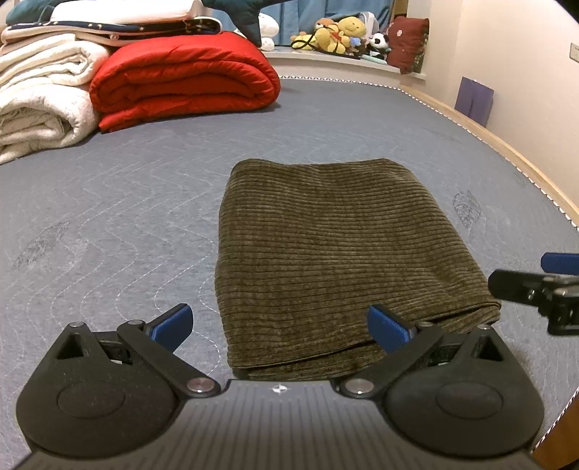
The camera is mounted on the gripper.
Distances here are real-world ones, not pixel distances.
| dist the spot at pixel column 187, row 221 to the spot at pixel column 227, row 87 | 21.4 in. |
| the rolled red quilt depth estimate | 25.4 in. |
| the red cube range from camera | Red cube not visible. |
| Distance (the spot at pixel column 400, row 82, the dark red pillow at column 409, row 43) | 10.5 in. |
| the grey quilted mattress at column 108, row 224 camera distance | 15.3 in. |
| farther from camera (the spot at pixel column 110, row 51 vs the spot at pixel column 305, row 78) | The spot at pixel column 305, row 78. |
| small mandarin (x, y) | Not in frame. |
